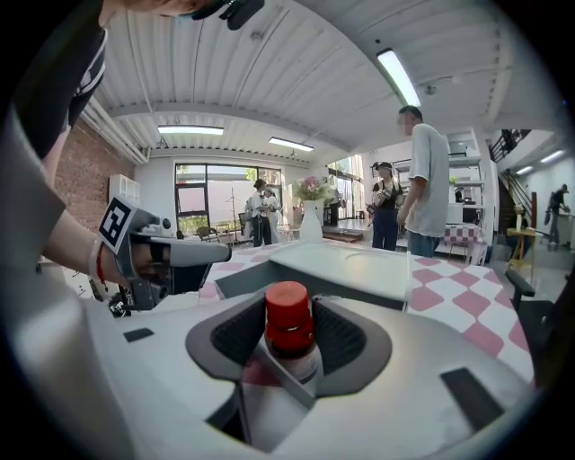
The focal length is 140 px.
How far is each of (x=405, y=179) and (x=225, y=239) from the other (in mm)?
8147

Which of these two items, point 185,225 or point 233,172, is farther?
point 233,172

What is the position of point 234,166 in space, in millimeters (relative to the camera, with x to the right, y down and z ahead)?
(-1728, -1952, 4058)

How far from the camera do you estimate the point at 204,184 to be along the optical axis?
12.053 feet

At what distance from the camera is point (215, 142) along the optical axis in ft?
9.917

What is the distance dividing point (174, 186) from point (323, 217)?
17.531 ft

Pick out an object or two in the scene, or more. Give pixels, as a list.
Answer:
- bottle [290,328]

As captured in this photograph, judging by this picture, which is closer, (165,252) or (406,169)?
(165,252)

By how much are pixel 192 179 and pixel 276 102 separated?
3198mm

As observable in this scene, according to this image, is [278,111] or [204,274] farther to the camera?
[278,111]

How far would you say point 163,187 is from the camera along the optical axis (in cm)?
296.9

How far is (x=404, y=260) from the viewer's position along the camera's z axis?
175mm

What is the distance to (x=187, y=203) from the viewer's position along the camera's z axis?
11.546ft

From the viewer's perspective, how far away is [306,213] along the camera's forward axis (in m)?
0.587

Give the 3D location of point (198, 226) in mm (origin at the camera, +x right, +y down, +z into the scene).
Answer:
(-2782, 19, 3756)

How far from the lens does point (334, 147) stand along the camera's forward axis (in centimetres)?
361.8

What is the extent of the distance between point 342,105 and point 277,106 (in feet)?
4.029

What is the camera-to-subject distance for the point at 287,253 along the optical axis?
276mm
